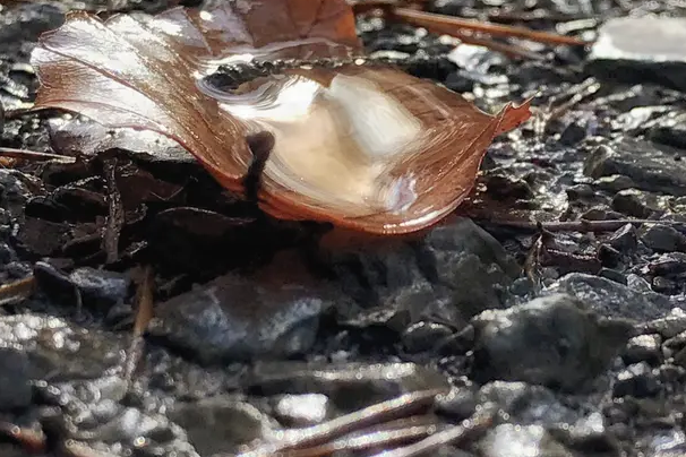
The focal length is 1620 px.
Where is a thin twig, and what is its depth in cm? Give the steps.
Location: (139, 325)
Opposite edges: (128, 382), (149, 266)
Size in pixels = √((149 − 128)² + (382 − 266)²) = 118 px
Actual size ≈ 1.2 cm
Depth = focal length × actual size / size in pixels = 1620 × 1.2 / 118 = 16.5 cm
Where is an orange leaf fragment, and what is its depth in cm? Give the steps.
Location: (283, 111)
Opposite edges: (40, 40), (477, 163)
Size in pixels = √((477 − 40)² + (163 − 40)²) = 454 px
Actual size ≈ 4.9 cm
Depth = focal length × actual size / size in pixels = 1620 × 4.9 / 454 = 17.5 cm
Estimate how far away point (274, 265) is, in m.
0.17
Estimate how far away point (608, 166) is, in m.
0.20
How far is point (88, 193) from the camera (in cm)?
17.6
